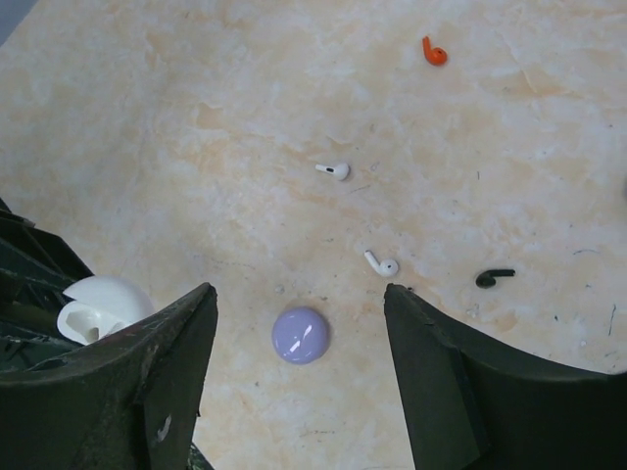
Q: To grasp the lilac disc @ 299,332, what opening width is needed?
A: 5.0 cm
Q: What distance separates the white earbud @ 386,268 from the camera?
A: 33.1 cm
